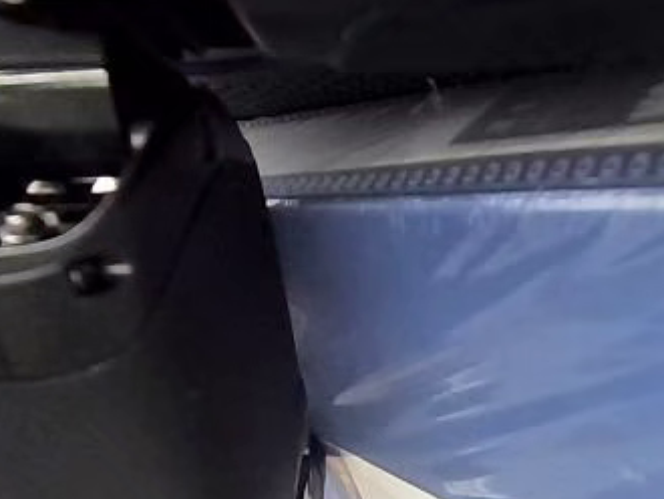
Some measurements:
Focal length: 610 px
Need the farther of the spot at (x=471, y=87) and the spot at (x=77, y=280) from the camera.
the spot at (x=471, y=87)
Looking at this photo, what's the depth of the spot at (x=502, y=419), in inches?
~3.1 inches
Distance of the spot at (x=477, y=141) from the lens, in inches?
~2.8 inches
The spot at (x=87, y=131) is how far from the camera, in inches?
~2.2 inches
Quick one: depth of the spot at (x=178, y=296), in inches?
~2.4 inches
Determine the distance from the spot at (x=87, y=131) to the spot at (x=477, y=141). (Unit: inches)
~1.7 inches
